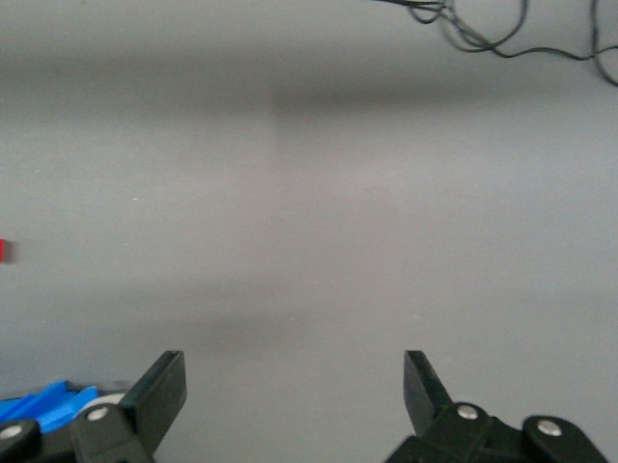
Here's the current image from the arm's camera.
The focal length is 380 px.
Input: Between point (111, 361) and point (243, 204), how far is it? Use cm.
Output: 32.2 cm
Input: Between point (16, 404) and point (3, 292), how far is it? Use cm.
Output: 16.6 cm
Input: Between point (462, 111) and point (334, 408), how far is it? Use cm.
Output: 48.9 cm
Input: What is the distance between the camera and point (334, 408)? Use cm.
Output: 58.5 cm
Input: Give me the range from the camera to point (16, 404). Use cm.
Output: 53.8 cm
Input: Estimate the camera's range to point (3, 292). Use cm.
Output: 56.6 cm
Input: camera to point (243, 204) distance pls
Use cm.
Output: 55.0 cm
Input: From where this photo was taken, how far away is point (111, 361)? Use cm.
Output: 57.7 cm
